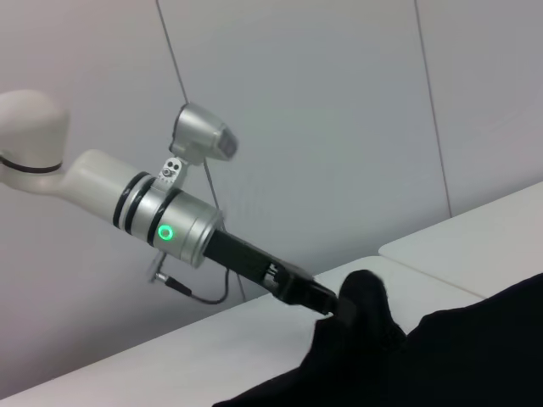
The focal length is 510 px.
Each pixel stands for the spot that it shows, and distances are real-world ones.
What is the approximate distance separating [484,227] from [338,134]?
0.273 metres

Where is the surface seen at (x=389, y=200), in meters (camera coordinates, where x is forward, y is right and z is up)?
(0.892, 0.196, 0.008)

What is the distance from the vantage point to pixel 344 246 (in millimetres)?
888

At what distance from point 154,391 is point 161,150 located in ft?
1.119

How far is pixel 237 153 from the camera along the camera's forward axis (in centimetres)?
79.9

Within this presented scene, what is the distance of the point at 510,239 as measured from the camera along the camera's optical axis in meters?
0.748

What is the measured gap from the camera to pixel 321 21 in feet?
2.601

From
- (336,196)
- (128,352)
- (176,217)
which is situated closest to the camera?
(176,217)

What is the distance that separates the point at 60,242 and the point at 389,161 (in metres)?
0.535

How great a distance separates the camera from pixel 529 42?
893 millimetres

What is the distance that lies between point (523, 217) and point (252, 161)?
433 mm

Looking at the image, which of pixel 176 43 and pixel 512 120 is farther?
pixel 512 120

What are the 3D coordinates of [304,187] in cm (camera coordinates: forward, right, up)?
(84.3, 4.5, 2.8)

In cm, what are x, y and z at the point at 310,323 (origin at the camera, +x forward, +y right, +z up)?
(66.4, 4.3, -15.3)

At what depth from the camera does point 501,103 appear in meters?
0.907

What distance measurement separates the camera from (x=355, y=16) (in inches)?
31.70

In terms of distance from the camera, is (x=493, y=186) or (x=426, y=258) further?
(x=493, y=186)

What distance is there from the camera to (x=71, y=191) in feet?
1.566

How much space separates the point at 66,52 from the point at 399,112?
1.693 feet

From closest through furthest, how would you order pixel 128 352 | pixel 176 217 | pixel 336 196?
pixel 176 217
pixel 128 352
pixel 336 196

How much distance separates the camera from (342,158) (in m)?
0.851

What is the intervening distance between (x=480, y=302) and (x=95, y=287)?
21.09 inches

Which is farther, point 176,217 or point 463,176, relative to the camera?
point 463,176
